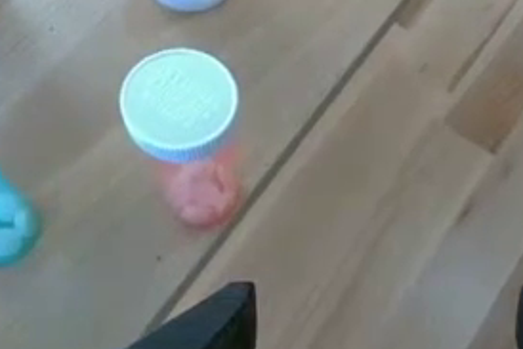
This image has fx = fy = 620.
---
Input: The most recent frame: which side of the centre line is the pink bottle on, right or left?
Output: Left.
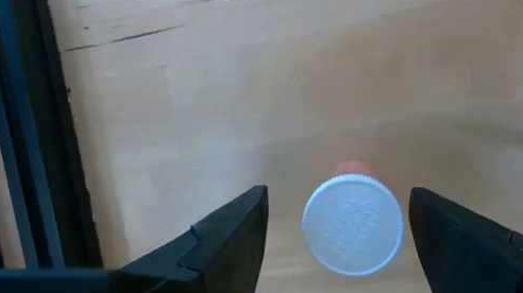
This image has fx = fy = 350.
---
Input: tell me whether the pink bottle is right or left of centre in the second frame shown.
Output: Right.
